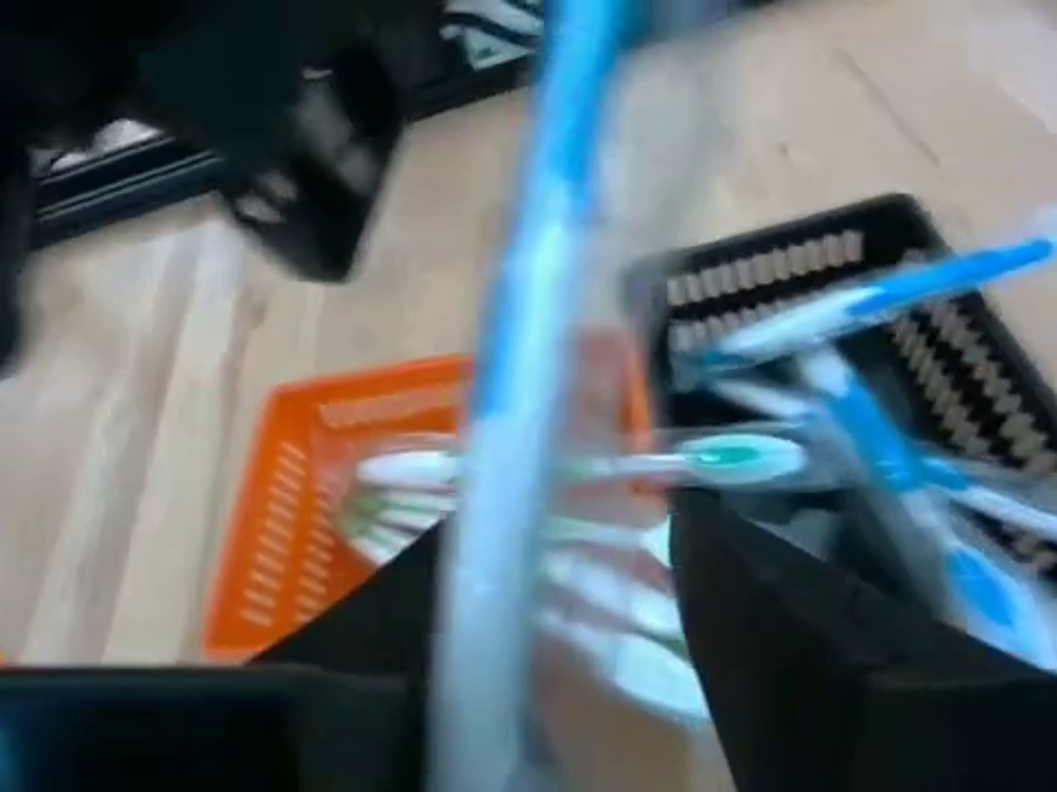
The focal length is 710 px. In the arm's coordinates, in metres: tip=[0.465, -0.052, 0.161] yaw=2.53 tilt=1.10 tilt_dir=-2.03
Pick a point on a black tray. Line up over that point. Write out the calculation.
Black tray: pixel (950, 375)
Where the gripper would land: (580, 519)
Gap right in the picture ≈ 0.110 m
Gap up in the picture ≈ 0.110 m
Picture right, in the arm's axes = (cos(yaw), sin(yaw)) = (cos(2.53), sin(2.53)) = (-0.819, 0.574)
Picture up, in the arm's axes = (-sin(yaw), cos(yaw)) = (-0.574, -0.819)
Move = gap right * picture right + gap up * picture up = 0.110 * (-0.819, 0.574) + 0.110 * (-0.574, -0.819) = (-0.153, -0.027) m
New position = tip + move = (0.465, -0.052) + (-0.153, -0.027) = (0.312, -0.079) m
Length of the move = sqrt((-0.153)^2 + (-0.027)^2) = 0.155 m
Lined up before the move (within 0.02 m)? 0.155 >= 0.02, so no
